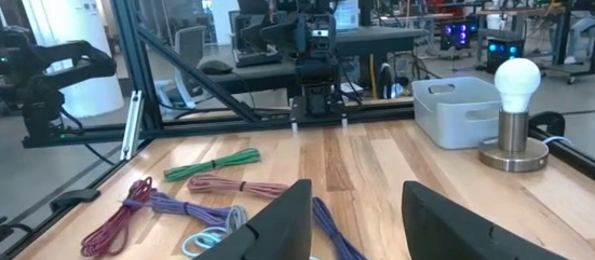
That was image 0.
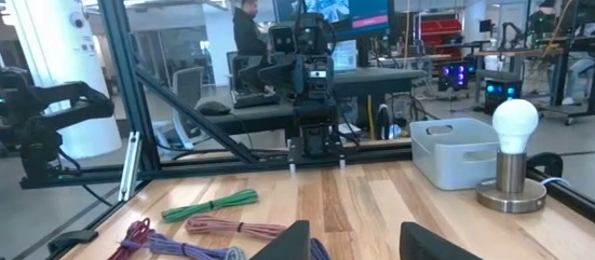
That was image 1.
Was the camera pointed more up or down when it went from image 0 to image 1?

up

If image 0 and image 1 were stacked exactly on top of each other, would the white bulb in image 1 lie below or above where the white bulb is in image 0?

below

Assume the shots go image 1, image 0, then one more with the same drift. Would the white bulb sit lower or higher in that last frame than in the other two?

higher

